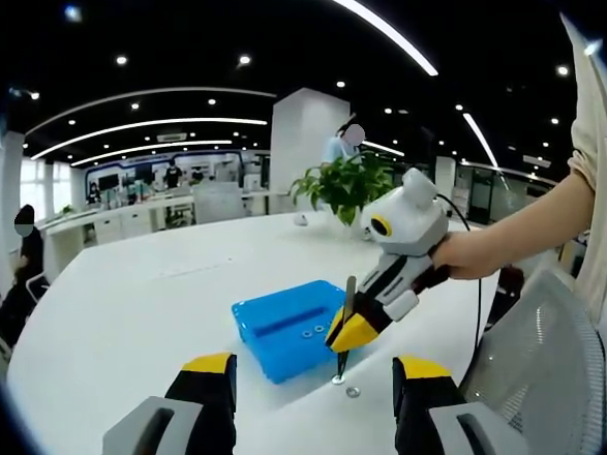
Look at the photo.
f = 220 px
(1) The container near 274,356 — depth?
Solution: Estimated at 19.5 cm.
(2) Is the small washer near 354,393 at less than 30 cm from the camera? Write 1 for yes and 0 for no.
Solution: 1
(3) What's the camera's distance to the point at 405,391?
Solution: It's 5.9 cm away.
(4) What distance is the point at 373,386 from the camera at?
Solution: 19.9 cm or so.
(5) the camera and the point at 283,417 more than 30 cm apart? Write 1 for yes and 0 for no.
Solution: 0
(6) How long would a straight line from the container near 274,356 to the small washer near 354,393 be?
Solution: Estimated: 10.4 cm.
